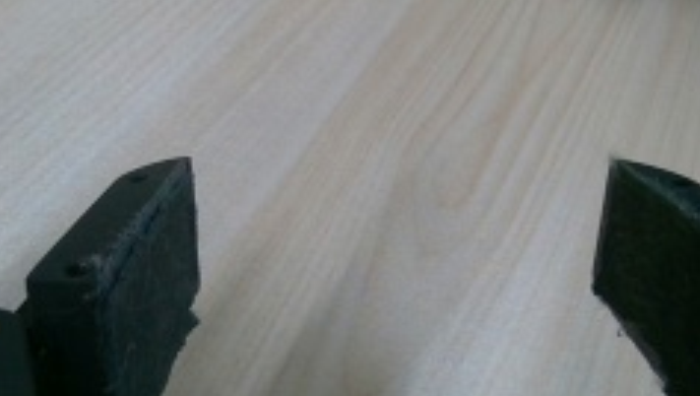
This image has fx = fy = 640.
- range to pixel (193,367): 5 in
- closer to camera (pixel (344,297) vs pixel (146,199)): Pixel (146,199)
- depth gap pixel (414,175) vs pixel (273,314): 1 in
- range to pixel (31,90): 5 in
